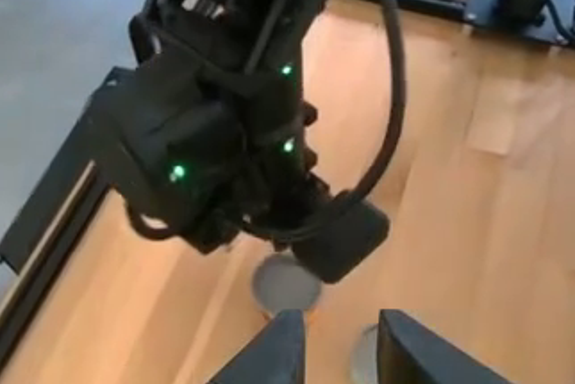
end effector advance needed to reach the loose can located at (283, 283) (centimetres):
41
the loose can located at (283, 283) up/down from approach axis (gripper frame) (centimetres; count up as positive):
-18
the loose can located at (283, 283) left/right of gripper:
left
